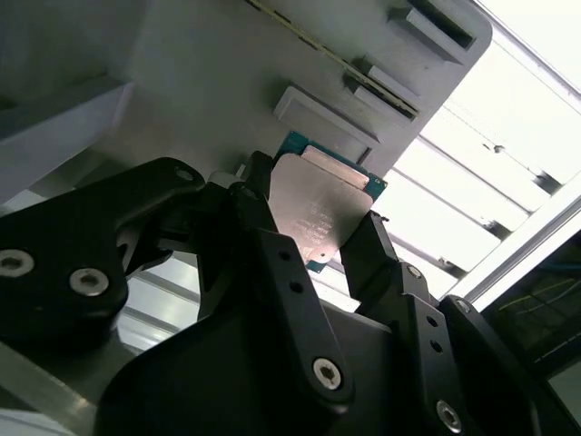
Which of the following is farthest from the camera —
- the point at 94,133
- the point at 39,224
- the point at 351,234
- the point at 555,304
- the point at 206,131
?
the point at 555,304

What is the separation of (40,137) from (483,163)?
0.721 ft

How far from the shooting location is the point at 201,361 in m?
0.063

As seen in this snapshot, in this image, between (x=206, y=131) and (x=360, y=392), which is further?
(x=206, y=131)

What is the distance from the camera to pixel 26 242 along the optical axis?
6.3cm

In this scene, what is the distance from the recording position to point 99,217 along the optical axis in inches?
3.02

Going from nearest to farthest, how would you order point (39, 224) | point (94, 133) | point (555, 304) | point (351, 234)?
point (39, 224) < point (351, 234) < point (94, 133) < point (555, 304)

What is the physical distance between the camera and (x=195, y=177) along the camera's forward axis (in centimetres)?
10.8

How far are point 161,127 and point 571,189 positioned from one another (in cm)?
24.6

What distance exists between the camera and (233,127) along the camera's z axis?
193 mm

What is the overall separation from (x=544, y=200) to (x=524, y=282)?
129.2 cm

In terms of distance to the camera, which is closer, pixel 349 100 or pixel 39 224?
pixel 39 224

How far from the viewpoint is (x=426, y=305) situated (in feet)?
0.323

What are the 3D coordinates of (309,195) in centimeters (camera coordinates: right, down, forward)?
(0.8, -0.8, 13.8)

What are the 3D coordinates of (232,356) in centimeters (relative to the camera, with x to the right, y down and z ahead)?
(-1.0, 2.6, 6.6)

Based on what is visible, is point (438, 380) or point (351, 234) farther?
point (351, 234)

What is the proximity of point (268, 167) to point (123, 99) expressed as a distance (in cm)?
10.0

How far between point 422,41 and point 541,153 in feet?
0.344

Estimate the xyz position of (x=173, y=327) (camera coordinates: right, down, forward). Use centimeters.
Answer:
(-8.9, 8.6, 27.7)

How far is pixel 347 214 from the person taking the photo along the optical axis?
0.468ft

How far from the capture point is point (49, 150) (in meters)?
0.132

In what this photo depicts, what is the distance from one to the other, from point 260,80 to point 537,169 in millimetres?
172

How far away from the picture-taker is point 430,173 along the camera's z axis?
214mm
